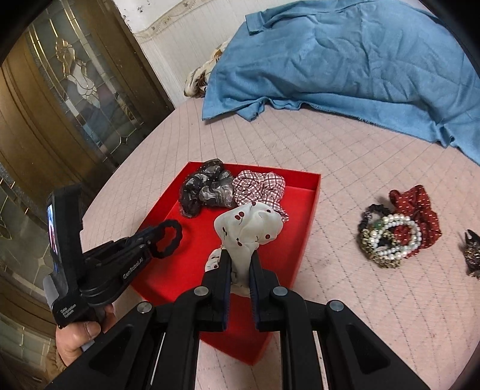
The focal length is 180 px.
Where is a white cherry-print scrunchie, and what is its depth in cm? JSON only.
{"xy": [249, 231], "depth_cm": 12.3}
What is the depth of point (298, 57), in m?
0.33
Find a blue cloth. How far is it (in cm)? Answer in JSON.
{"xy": [345, 69], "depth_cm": 28.0}
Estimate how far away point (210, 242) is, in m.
0.25
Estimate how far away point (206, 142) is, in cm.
43.3
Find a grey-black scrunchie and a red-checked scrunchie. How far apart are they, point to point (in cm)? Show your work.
Grey-black scrunchie: pixel (204, 189), depth ≈ 25.0 cm
Red-checked scrunchie: pixel (258, 186), depth ≈ 24.5 cm
Offset across the image ≈ 7.4 cm
Depth offset = 25.0 - 24.5 = 0.5 cm
Distance = √(offset across the image² + depth offset²) = √(7.4² + 0.5²) = 7.4 cm
